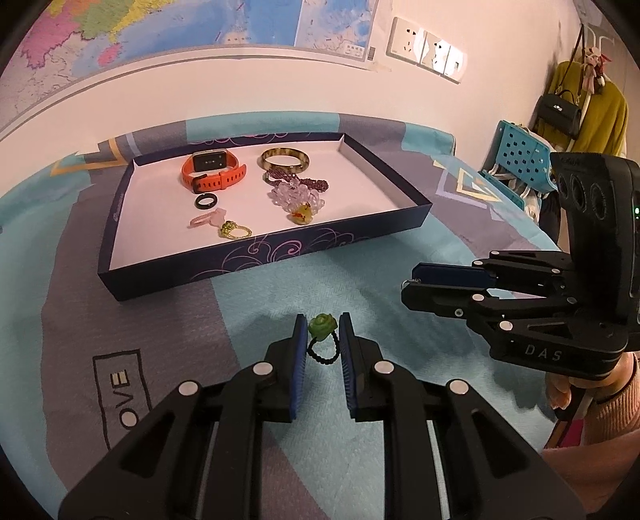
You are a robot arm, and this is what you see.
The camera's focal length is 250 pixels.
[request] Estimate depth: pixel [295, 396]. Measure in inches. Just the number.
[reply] 2.8
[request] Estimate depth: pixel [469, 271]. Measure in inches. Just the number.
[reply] 5.6
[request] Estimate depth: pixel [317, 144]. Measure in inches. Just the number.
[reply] 12.8
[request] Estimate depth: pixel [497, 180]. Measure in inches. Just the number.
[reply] 27.4
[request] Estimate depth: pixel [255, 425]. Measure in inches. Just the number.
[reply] 2.1
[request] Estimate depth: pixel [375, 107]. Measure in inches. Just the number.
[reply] 16.1
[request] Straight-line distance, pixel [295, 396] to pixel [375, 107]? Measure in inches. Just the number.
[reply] 19.4
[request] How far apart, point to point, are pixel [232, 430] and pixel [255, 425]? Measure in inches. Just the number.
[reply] 0.3
